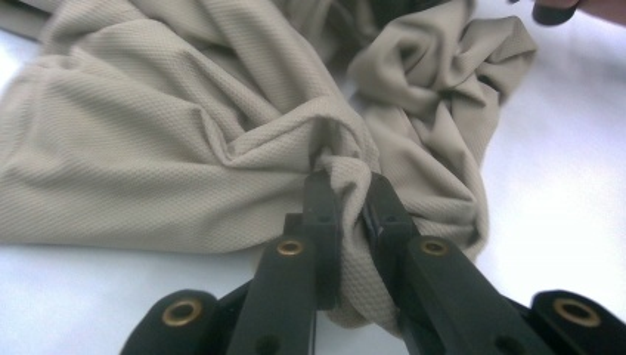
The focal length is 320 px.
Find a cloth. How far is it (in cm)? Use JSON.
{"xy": [176, 111], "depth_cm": 9.8}
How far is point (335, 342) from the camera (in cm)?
9.8
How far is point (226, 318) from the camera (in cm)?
6.3
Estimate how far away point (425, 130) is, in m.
0.161
